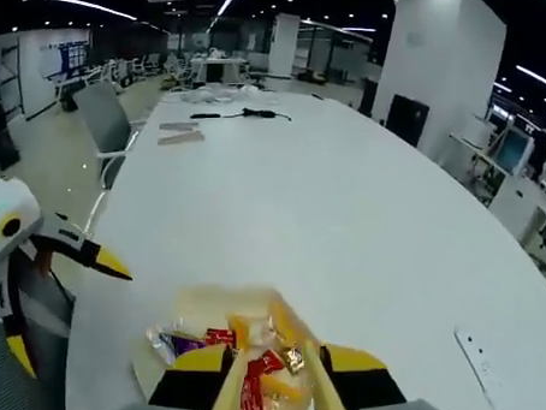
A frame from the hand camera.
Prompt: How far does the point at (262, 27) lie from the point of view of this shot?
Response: 493.5 cm

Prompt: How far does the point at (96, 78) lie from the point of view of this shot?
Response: 409.5 cm

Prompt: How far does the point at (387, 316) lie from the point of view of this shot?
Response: 32.9 cm

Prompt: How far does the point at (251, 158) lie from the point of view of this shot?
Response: 69.4 cm

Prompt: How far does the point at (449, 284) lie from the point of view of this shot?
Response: 39.4 cm

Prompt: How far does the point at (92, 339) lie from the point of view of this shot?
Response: 23.5 cm

